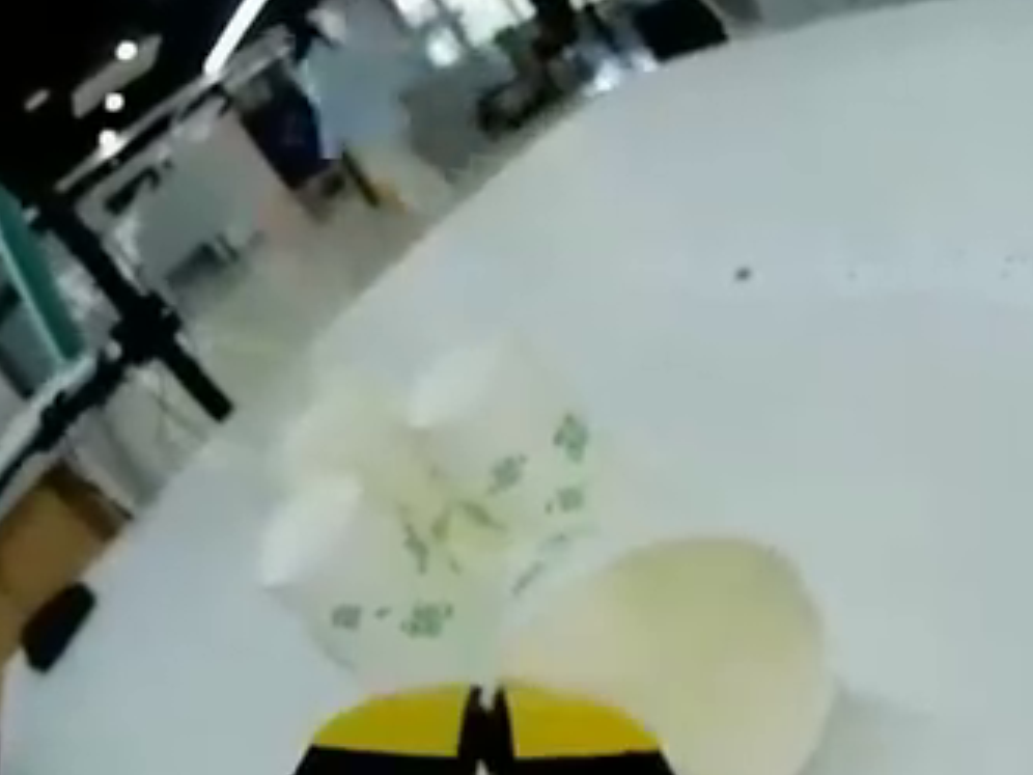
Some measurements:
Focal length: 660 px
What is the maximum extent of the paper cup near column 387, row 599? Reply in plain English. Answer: Measured along its longest side, the paper cup near column 387, row 599 is about 9.2 centimeters.
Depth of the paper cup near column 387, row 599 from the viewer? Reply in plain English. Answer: The estimated depth of the paper cup near column 387, row 599 from the camera is 20.9 centimeters.
